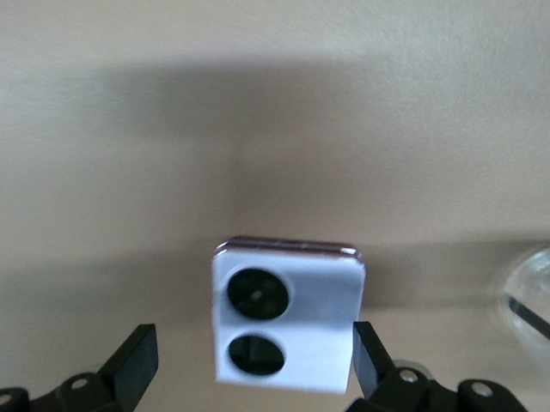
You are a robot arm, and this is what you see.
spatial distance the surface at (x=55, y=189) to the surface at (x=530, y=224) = 228 millimeters.
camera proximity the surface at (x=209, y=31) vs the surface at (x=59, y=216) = The surface at (x=209, y=31).
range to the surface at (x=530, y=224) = 151 millimeters.
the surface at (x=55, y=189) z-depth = 164 millimeters.
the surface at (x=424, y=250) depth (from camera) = 160 millimeters.
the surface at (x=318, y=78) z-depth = 137 millimeters.
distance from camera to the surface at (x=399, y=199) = 152 millimeters.
